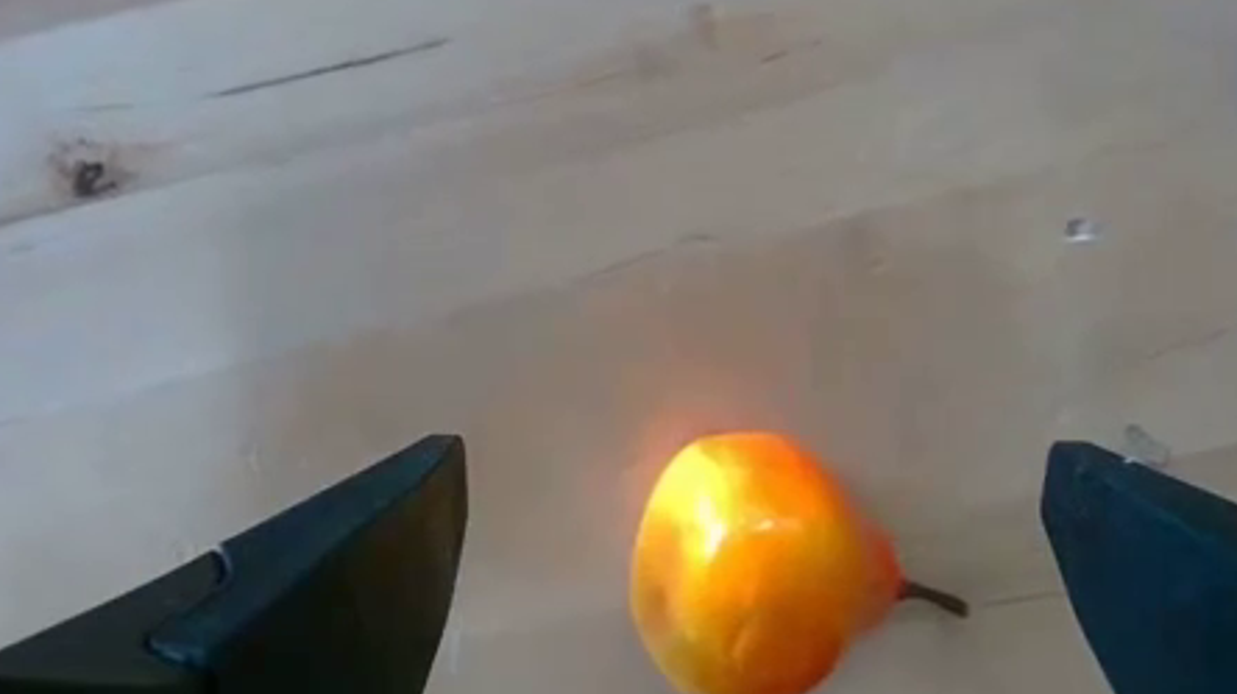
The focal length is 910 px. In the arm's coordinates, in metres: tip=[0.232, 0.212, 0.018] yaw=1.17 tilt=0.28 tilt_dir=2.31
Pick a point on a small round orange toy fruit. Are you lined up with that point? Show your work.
Small round orange toy fruit: at (767, 581)
Where the gripper would land: (754, 493)
Gap right in the image ~ -0.002 m
Gap up in the image ~ -0.006 m
Image right, in the arm's axes = (cos(yaw), sin(yaw)) = (cos(1.17), sin(1.17)) = (0.390, 0.921)
Image up, in the arm's axes = (-sin(yaw), cos(yaw)) = (-0.921, 0.390)
Move = gap right * image right + gap up * image up = -0.002 * (0.390, 0.921) + (-0.006) * (-0.921, 0.390) = (0.005, -0.004) m
Goal = tip + move = (0.232, 0.212) + (0.005, -0.004) = (0.237, 0.208) m
Distance to move = sqrt(0.005**2 + (-0.004)**2) = 0.006 m
Lined up (within 0.02 m)? 0.006 < 0.02, so yes
